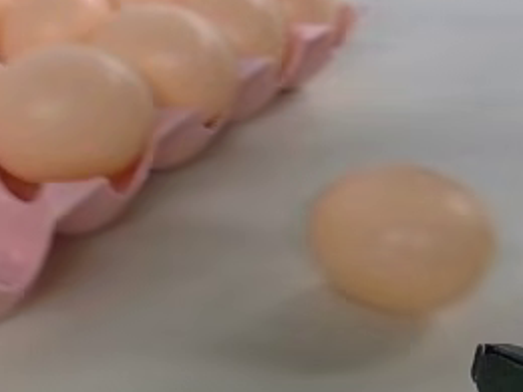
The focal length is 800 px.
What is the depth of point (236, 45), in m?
0.265
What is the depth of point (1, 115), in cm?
21.5
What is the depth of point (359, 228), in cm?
19.9
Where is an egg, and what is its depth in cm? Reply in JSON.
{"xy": [65, 115], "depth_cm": 21.3}
